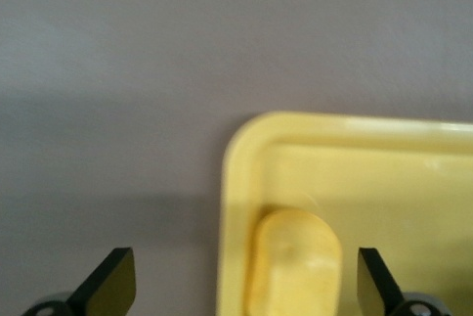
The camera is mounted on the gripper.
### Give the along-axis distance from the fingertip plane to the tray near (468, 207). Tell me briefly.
10.8 centimeters or so.

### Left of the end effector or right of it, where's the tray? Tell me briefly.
Looks like right.

